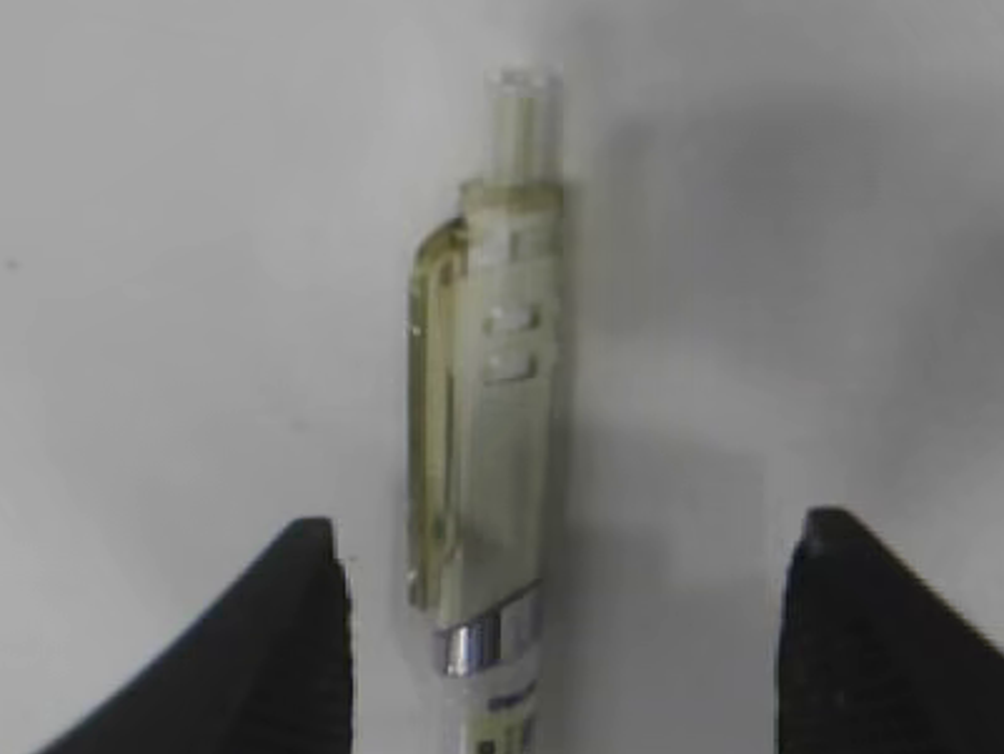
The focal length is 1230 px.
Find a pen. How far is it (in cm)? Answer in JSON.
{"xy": [486, 562], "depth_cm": 13.0}
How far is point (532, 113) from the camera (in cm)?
12.6
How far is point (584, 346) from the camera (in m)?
0.132
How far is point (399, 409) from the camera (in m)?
0.136
